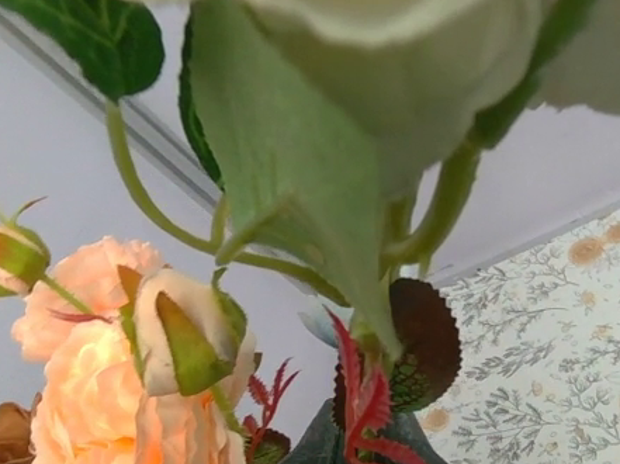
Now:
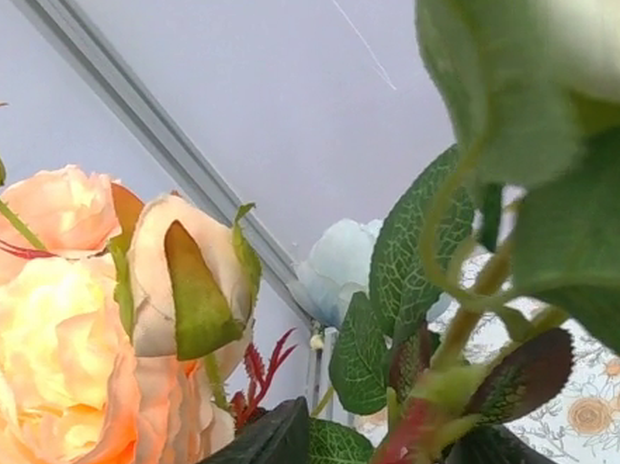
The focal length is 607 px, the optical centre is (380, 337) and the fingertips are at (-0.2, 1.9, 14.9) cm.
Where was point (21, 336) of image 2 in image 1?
[73, 387]
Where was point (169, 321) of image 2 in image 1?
[169, 366]
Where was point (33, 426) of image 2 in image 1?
[84, 458]
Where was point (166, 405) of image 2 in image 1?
[184, 432]
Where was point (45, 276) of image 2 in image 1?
[88, 336]
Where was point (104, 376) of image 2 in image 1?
[134, 413]
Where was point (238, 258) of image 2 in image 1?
[220, 310]
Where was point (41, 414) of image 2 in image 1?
[90, 447]
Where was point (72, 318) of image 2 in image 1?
[108, 368]
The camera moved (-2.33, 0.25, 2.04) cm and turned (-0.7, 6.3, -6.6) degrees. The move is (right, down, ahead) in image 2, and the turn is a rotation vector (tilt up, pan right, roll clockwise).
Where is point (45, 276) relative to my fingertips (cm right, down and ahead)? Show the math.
In image 1: (88, 336)
Lens distortion: small
With the camera's turn undone = (88, 336) rotated by (0.7, -6.3, 6.6) degrees = (4, 289)
Disparity in x = 4 − 45 = -41 px
Pixels from centre = 4 − 380 = -376 px
Depth = (focal length × move right − pixels from centre × move ahead) / disparity = (607 × (-2.33) − (-376) × 2.04) / (-41) = (-1414.31 − (-767.04)) / (-41) = -647.27 / (-41) = 15.8 cm
Right of the camera = (x − centre x) × depth / focal length = (45 − 380) × 15.8 / 607 = -8.7 cm
Down from the camera = (y − centre y) × depth / focal length = (276 − 337) × 15.8 / 607 = -1.6 cm
Offset = (right, down, depth) − fingertips = (-8.7, -1.6, 15.8) − (-0.2, 1.9, 14.9) = (-8.5, -3.5, 0.9) cm
Between the fingers? no
